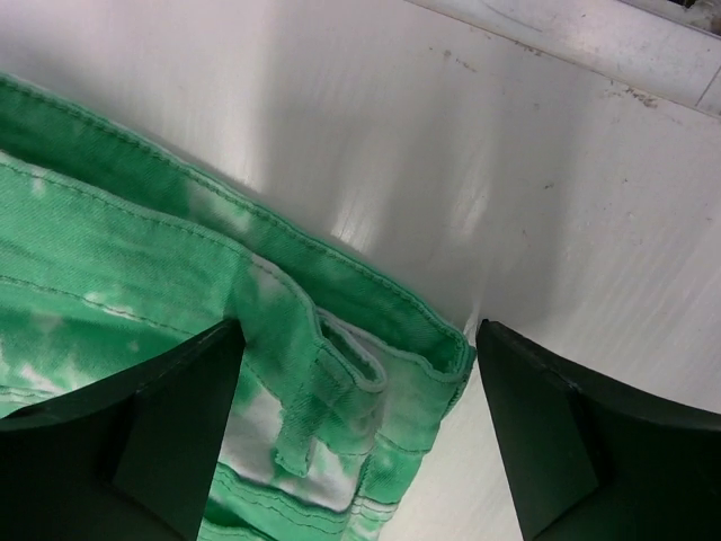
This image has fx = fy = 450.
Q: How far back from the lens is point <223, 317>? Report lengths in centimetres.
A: The camera is 13.5 centimetres from point <223, 317>.
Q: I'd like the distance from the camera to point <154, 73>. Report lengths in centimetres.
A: 12.3 centimetres or so.
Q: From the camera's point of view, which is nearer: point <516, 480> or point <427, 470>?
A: The closer one is point <516, 480>.
